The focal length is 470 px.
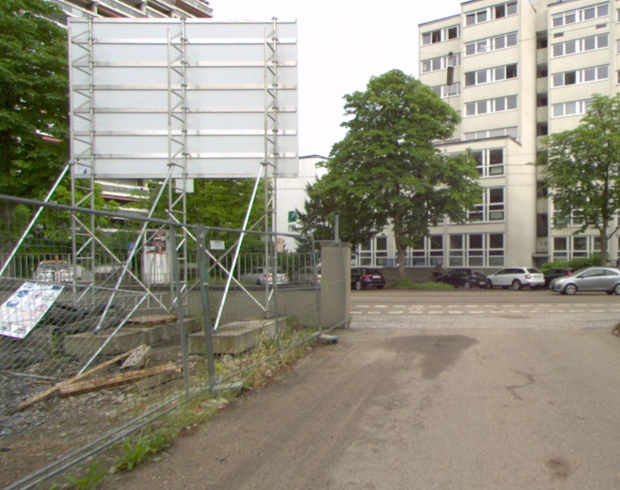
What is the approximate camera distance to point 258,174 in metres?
11.1

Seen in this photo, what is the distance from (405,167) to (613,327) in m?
19.3

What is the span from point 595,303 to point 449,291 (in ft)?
34.2

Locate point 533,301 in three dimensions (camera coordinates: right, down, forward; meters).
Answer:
(9.69, 2.42, 18.61)

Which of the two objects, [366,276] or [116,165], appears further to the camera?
[366,276]

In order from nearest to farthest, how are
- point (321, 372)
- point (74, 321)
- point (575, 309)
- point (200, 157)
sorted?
point (321, 372) → point (74, 321) → point (200, 157) → point (575, 309)

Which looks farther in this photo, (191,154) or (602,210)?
(602,210)

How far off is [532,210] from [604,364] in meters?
37.3

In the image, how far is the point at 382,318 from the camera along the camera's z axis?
1573 cm

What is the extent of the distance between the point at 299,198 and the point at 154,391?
42.0 metres

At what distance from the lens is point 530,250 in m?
38.7

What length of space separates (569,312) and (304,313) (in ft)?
31.5

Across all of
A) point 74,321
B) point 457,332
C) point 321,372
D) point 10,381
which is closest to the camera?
point 321,372

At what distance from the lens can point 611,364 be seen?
612 cm

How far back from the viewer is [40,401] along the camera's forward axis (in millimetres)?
7112

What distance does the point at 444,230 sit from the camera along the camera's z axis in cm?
3876

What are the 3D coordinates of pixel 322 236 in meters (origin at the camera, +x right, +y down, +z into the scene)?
(1.28, -0.59, 34.91)

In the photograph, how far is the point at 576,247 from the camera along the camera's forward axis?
4164 cm

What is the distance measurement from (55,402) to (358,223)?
2799 cm

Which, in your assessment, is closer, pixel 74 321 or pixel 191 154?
pixel 74 321

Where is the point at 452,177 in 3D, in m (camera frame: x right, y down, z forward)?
(8.93, -4.24, 28.23)

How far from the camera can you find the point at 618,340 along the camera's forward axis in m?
8.02

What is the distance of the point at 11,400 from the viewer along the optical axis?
22.5ft
